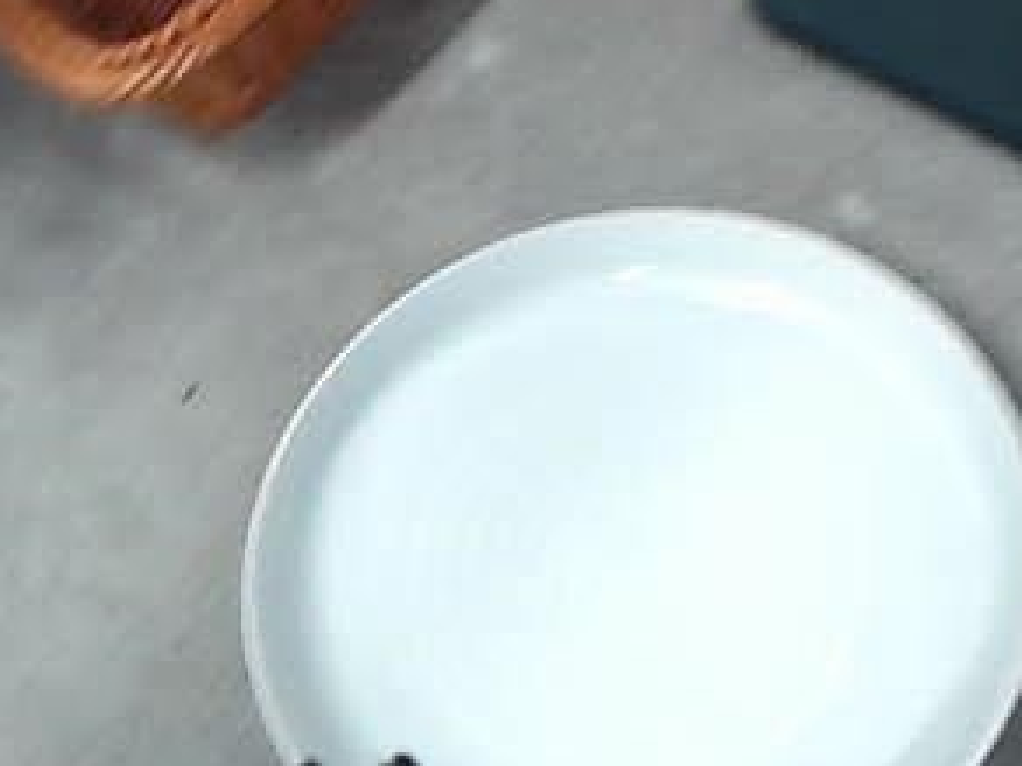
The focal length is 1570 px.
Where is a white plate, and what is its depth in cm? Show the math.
Position in the image: (652, 522)
Edges: (287, 430), (1010, 704)
Apparent size = √((1010 - 287)² + (704 - 430)²) = 773 px
True size ≈ 18.5 cm
Depth = focal length × true size / apparent size = 1570 × 18.5 / 773 = 37.6 cm
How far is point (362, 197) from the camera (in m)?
0.468
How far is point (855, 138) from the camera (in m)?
0.420
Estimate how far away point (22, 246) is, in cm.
50.7
